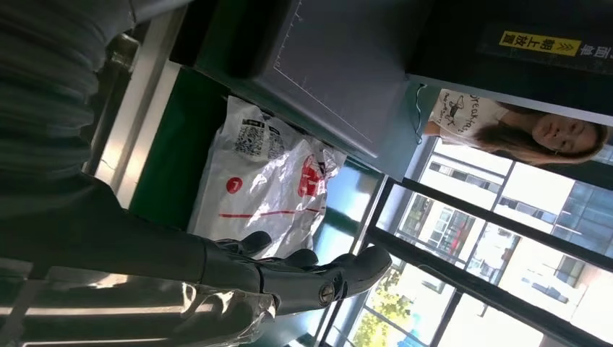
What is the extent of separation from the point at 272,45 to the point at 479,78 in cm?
37.2

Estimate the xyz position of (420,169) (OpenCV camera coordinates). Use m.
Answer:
(1.300, -0.090, 3.509)

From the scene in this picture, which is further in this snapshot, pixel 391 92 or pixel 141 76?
pixel 391 92

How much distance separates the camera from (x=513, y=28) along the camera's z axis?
1.554ft

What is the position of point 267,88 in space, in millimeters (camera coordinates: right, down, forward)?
(-35, -82, 288)

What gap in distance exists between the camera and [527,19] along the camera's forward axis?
1.526 ft

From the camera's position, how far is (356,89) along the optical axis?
415 mm

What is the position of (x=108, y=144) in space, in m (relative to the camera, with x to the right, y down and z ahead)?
(-0.176, -0.030, 0.278)

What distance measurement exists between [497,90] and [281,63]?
1.208ft

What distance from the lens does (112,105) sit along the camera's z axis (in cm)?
26.9

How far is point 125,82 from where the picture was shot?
269mm

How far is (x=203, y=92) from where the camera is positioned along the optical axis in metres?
0.334

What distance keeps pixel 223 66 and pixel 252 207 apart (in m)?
0.178

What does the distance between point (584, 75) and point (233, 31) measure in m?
0.476

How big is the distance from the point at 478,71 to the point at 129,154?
0.502m

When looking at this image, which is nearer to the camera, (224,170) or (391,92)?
(224,170)

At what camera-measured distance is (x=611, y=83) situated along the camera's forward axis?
41.3 centimetres

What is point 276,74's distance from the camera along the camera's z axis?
0.932ft

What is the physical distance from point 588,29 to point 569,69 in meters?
0.058

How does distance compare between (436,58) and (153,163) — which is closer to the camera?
(153,163)

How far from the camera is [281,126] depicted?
413mm
